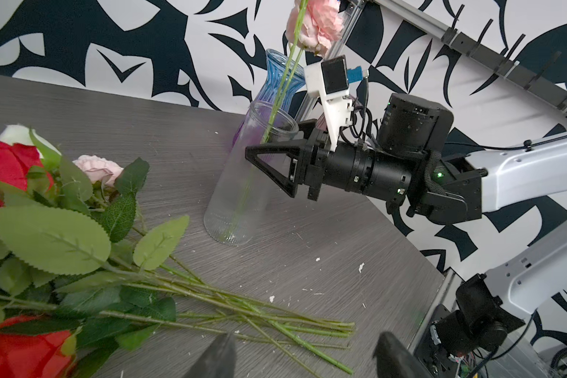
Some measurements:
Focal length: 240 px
With zero at the image's left edge, would a horizontal ruler reading at the fluffy pink bloom seen at x=322, y=24 exceed one at the red rose seen at x=16, y=364?
yes
Scanning this image left to right, as in English, would you reach the red rose seen at x=16, y=364 after or before the centre?
before
Would it be wrong to deny that the fluffy pink bloom seen at x=322, y=24 is to the left of the ruffled pale pink bloom seen at x=99, y=168, from the camera's perspective?
no
For 'the gripper does not have the ruffled pale pink bloom seen at x=99, y=168 on its ___ side' to be inaccurate in the camera view, which word goes in the blank, left or right?
left
If the photo is revealed on screen with a downward wipe, which of the fluffy pink bloom seen at x=322, y=24 or the red rose seen at x=16, y=364 shows up first?
the fluffy pink bloom
First claim: the ruffled pale pink bloom seen at x=99, y=168 is closer to the camera than the red rose seen at x=16, y=364. Second claim: the red rose seen at x=16, y=364 is closer to the camera than the ruffled pale pink bloom seen at x=99, y=168. Which should be rejected, the second claim or the first claim?
the first claim
